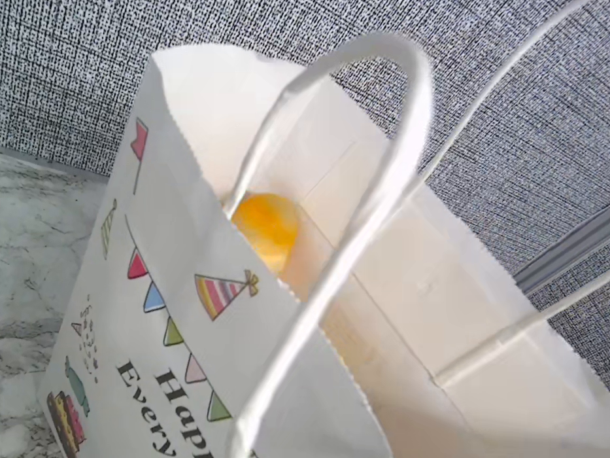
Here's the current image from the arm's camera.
The surface at x=35, y=28 appears at a camera distance of 383 mm.
Measured point to point, the surface at x=498, y=388 and the surface at x=523, y=245 are 729 mm apart.
When the surface at x=574, y=439 and the surface at x=169, y=289 are compared by camera distance, the farther is the surface at x=574, y=439.
The difference in camera distance, the surface at x=523, y=245 minus the surface at x=166, y=14, is 455 mm.
A string stretched from the surface at x=574, y=439 to the surface at x=388, y=366 would measure 78 mm.
